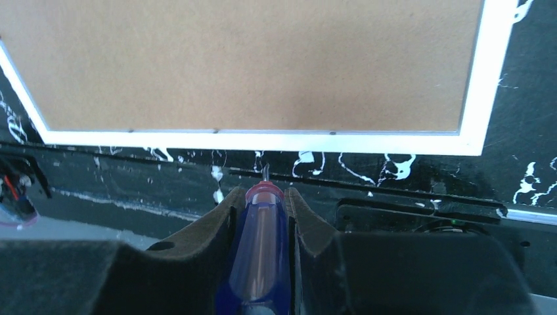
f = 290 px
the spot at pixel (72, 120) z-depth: 30.5 centimeters.
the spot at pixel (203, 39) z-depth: 21.8 centimeters.
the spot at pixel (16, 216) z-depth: 46.3 centimeters.
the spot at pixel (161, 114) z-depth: 26.6 centimeters.
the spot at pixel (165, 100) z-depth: 25.7 centimeters.
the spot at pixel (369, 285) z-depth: 3.1 centimeters.
